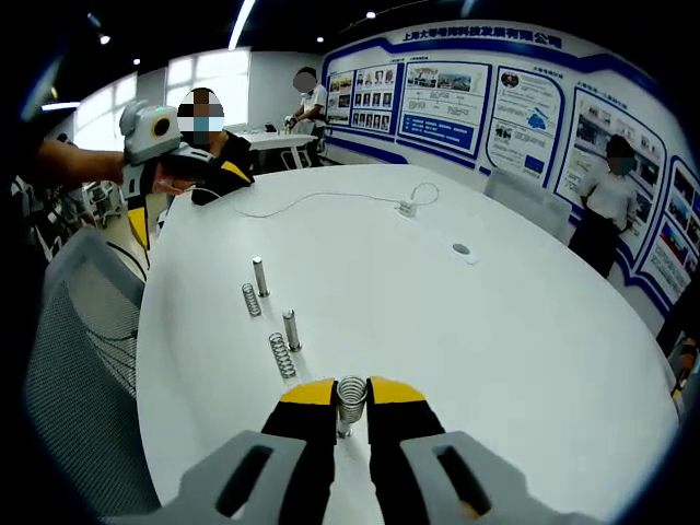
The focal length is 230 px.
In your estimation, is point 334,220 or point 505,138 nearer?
point 334,220

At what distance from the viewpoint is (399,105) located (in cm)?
231.1

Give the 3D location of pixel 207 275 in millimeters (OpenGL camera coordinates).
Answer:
(-234, -6, -317)

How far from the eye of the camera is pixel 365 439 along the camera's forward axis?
0.548ft

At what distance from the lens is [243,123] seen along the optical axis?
328.1 centimetres

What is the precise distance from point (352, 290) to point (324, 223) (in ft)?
0.68

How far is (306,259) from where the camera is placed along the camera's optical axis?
0.37m

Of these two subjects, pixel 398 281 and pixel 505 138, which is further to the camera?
pixel 505 138

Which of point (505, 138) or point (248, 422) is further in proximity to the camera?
point (505, 138)

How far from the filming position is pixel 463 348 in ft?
0.83

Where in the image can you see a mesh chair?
(77, 373)

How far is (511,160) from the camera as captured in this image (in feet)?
4.95

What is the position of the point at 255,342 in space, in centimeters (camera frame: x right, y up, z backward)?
(-11.2, -8.1, -23.7)

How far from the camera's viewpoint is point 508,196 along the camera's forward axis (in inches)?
31.74

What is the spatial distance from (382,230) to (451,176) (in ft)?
7.07

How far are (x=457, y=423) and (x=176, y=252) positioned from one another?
522 mm

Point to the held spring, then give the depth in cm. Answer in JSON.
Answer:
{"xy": [350, 397], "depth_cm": 10.7}

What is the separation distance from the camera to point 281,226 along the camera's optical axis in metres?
0.45

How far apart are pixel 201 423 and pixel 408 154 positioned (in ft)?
9.81
